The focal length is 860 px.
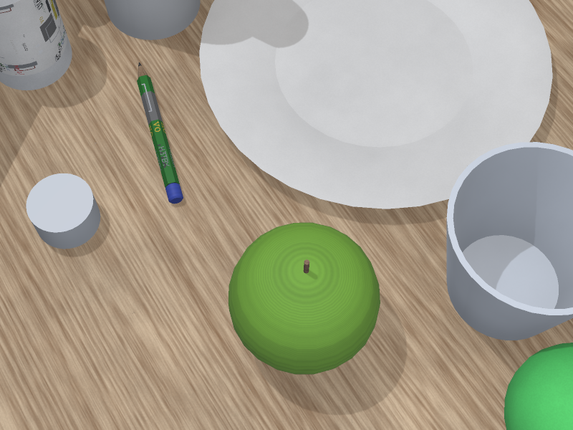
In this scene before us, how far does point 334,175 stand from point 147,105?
119 mm

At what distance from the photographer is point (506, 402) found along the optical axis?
40.6 cm

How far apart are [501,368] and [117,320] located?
203 millimetres

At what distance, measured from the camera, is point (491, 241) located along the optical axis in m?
0.476

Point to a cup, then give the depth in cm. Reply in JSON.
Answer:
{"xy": [513, 241], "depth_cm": 47.7}

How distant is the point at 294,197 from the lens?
492 millimetres

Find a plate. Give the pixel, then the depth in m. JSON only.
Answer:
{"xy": [374, 90], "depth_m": 0.520}

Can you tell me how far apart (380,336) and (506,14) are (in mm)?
223

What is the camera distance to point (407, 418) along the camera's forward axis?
43.7 centimetres

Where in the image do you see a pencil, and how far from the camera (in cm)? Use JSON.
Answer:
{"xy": [159, 137], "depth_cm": 49.9}

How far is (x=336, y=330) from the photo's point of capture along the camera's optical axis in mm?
396

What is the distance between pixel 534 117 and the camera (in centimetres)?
50.1

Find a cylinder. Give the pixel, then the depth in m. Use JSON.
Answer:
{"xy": [63, 211], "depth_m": 0.463}

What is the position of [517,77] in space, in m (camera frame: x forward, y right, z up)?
(0.517, 0.138, 0.083)

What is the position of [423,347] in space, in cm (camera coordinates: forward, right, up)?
(45.3, 7.2, -7.0)

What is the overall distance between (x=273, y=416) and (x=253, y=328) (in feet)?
0.197

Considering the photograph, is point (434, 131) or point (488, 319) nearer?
point (488, 319)

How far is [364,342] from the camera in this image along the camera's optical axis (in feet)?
1.360

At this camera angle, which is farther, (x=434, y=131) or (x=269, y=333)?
(x=434, y=131)

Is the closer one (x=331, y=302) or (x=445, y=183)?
(x=331, y=302)

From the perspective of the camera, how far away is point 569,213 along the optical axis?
17.44 inches
